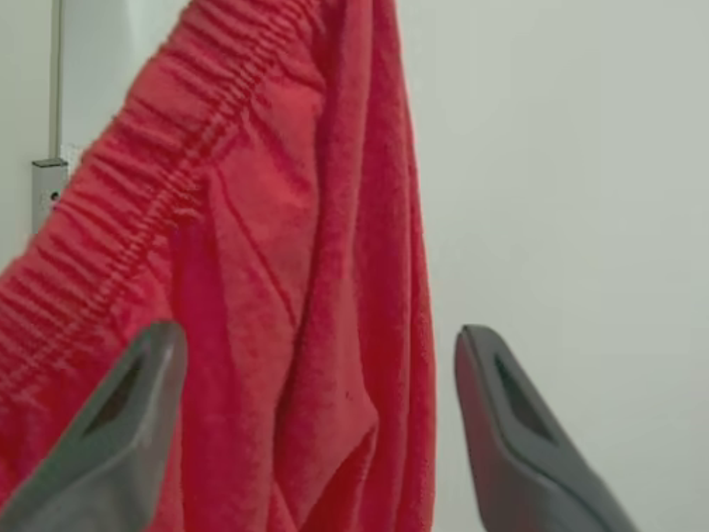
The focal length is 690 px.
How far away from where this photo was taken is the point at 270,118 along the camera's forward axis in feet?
0.36

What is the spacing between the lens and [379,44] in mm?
120

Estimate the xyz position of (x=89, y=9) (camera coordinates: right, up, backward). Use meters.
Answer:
(-0.338, 0.326, -0.867)

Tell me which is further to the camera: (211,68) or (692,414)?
(692,414)

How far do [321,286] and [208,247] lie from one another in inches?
0.91

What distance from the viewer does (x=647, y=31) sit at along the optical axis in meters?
0.58

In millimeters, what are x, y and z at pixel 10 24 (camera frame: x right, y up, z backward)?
(-409, 286, -801)

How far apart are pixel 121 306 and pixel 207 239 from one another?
0.055 feet

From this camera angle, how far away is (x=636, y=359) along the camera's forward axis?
0.63m

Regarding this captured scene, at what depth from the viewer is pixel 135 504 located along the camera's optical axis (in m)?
0.08

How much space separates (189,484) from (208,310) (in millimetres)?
32

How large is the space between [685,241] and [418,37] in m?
0.33

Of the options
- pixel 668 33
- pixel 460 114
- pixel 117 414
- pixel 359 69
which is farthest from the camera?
pixel 460 114

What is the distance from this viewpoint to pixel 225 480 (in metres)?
0.12

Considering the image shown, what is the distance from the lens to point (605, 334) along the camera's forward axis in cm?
64.3

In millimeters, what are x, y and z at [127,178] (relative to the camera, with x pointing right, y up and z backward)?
(-35, 13, -104)

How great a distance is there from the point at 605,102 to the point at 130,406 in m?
0.60

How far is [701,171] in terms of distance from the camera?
57.2cm

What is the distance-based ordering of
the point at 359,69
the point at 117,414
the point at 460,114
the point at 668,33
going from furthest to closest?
the point at 460,114 > the point at 668,33 > the point at 359,69 > the point at 117,414

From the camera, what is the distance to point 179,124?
0.342 feet

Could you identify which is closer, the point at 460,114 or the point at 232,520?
the point at 232,520

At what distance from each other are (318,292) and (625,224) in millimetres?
554

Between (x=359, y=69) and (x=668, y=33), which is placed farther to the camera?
(x=668, y=33)
